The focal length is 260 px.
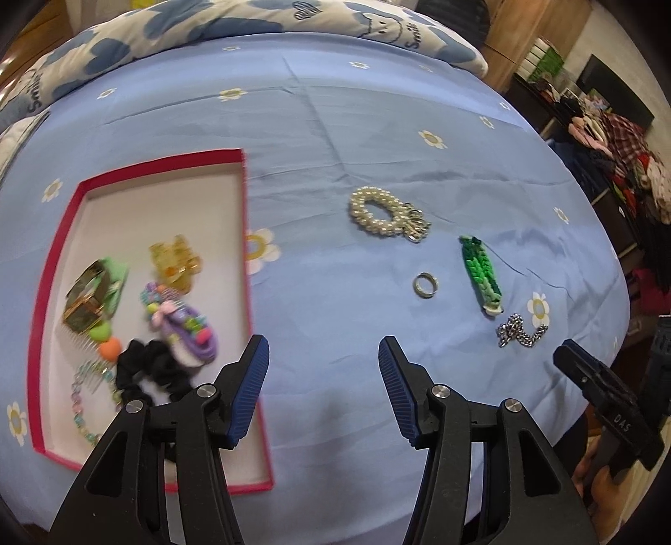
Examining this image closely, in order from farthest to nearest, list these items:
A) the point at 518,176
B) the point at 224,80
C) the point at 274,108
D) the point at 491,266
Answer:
the point at 518,176 → the point at 224,80 → the point at 274,108 → the point at 491,266

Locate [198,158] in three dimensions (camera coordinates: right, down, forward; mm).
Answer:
(-128, -121, 226)

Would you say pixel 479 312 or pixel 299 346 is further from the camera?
pixel 479 312

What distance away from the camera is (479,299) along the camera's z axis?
0.225 meters

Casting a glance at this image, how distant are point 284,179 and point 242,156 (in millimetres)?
51

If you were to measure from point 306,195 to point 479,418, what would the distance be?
0.231m

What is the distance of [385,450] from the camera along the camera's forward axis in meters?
0.149

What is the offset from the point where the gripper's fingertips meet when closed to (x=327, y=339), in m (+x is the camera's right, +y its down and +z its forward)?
(0.003, 0.011, 0.054)

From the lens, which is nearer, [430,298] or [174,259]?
[174,259]

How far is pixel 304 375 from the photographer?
0.169 m

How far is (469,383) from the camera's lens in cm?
18.2

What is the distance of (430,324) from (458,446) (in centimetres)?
16.2

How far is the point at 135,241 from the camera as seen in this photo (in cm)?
19.2

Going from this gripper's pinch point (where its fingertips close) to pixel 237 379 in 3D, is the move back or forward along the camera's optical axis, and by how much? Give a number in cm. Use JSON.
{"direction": "back", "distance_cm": 4.6}

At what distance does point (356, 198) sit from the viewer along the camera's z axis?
0.799 ft

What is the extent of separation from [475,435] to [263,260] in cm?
18.6

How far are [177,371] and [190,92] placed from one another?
43.2cm

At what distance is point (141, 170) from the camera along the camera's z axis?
0.695 ft

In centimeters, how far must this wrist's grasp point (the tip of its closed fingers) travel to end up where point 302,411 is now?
6.3

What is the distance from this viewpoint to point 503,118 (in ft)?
1.740

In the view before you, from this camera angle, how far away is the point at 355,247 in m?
0.228

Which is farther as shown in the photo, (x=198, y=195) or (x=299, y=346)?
(x=198, y=195)

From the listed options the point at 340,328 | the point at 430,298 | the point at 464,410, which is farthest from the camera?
the point at 430,298

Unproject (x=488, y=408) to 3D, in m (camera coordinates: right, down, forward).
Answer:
(0.059, 0.047, 0.069)

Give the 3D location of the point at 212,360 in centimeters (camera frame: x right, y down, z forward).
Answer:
(-7.7, 5.8, 16.2)

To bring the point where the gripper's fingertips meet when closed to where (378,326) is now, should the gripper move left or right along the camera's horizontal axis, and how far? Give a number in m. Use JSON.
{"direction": "right", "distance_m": 0.043}

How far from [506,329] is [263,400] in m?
0.237
